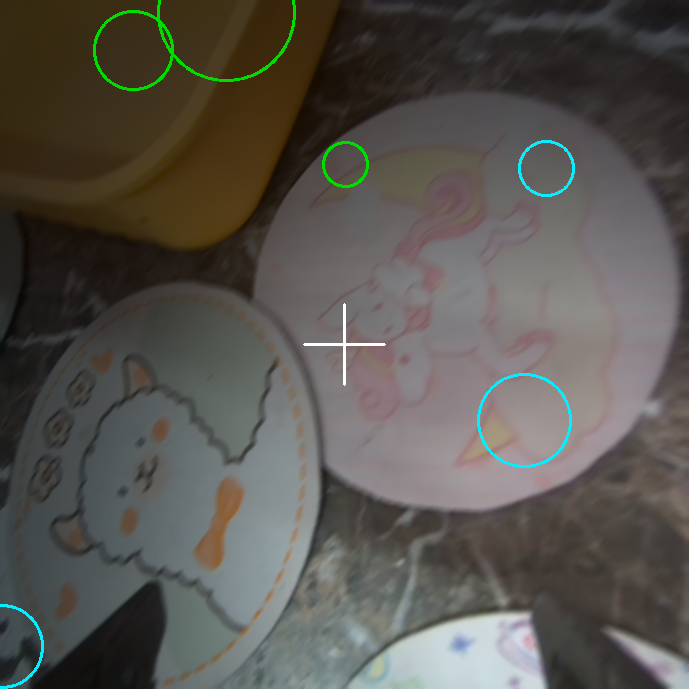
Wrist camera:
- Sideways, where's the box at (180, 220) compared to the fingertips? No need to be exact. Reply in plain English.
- Centering the tool tip on the box at (180, 220) calls for a sideways translation of 80 mm to the left.
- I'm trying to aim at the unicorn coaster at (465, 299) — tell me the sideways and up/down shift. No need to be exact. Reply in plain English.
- The in-plane displacement between the gripper axis and the unicorn coaster at (465, 299) amounts to 47 mm to the right and 30 mm up.
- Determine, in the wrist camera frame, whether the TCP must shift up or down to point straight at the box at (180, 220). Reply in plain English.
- To point right at the box at (180, 220), the image-frame shift for the gripper is up.
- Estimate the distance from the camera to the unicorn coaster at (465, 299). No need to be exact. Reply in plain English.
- The distance between the lens and the unicorn coaster at (465, 299) is 166 mm.
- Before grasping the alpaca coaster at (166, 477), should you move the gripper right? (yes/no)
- no
